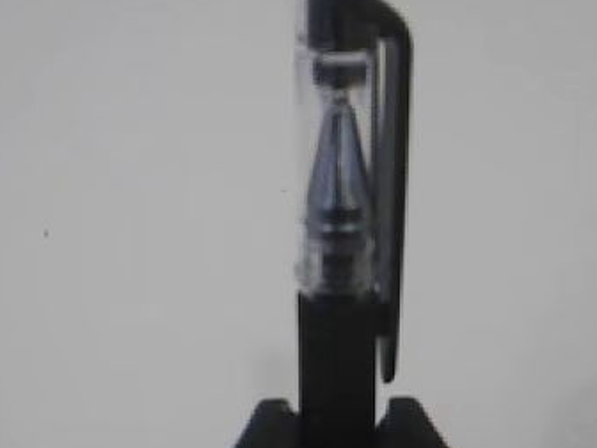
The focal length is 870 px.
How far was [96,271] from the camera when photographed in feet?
1.343

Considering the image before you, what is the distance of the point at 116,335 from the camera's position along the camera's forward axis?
375 millimetres

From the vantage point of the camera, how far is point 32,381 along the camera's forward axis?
0.361 metres

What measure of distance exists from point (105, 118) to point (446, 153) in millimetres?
205

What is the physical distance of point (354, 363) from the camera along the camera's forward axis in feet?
0.345

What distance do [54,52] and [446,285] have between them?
349 millimetres

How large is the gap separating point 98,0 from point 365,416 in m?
0.593

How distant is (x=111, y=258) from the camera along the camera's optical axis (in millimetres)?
416

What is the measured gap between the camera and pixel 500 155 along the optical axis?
43.4 cm

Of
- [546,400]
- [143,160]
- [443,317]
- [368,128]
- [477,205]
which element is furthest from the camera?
[143,160]

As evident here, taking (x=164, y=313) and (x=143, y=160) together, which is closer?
(x=164, y=313)

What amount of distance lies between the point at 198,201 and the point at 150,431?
0.141 m

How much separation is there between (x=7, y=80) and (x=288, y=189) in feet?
0.773

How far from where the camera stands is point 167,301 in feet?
1.269

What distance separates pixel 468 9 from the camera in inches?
22.10

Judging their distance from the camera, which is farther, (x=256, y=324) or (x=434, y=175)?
(x=434, y=175)

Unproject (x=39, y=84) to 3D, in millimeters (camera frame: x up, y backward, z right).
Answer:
(87, -561, -162)

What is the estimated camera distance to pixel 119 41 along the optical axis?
59.3 centimetres

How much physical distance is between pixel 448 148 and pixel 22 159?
9.30 inches

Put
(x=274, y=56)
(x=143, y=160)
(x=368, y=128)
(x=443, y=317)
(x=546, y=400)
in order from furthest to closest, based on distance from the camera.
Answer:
(x=274, y=56) > (x=143, y=160) > (x=443, y=317) > (x=546, y=400) > (x=368, y=128)

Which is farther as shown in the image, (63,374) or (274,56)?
(274,56)

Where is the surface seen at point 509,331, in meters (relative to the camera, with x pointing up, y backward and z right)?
(-0.043, -0.341, 0.083)

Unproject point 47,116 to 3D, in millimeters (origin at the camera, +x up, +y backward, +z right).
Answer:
(64, -530, -149)
